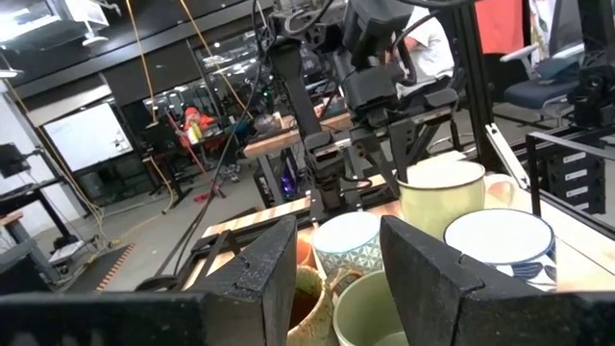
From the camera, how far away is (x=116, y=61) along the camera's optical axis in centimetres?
339.8

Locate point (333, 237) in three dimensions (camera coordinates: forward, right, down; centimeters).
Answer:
(34.8, 2.6, 6.9)

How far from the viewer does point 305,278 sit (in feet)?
0.999

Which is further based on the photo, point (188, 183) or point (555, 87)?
point (188, 183)

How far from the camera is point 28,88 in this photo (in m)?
3.378

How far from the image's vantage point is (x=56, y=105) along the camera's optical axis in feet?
11.314

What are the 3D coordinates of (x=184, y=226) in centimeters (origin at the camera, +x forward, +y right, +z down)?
(287.3, -116.9, 46.9)

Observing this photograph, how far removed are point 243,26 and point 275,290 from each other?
384.0 cm

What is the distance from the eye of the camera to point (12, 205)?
252.3cm

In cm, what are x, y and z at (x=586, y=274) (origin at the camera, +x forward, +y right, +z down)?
(32.3, 29.0, 10.4)

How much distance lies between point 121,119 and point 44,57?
3.326ft

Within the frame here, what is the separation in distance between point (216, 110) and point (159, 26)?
3.558 feet

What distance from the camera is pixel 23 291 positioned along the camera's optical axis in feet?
7.011

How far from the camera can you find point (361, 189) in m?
0.712

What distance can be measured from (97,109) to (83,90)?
273 mm

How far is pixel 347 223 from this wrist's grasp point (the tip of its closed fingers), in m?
0.265

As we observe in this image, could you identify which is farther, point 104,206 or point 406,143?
point 104,206

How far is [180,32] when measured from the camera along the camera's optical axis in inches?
134.17

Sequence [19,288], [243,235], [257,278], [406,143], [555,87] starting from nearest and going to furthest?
1. [257,278]
2. [406,143]
3. [243,235]
4. [555,87]
5. [19,288]

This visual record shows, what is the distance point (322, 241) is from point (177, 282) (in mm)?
426

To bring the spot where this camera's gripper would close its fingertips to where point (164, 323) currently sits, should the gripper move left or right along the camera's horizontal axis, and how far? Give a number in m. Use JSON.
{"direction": "left", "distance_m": 0.027}

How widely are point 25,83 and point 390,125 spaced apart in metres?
4.483

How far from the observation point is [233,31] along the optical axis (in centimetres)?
343.6

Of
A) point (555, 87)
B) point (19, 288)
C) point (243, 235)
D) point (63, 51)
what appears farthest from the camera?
point (63, 51)

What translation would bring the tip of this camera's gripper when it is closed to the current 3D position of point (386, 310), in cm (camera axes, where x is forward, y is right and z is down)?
(18.7, 6.3, 11.1)

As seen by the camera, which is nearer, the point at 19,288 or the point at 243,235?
the point at 243,235

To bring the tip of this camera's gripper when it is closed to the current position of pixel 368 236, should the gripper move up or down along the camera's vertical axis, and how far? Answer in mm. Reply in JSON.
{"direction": "down", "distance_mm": 46}
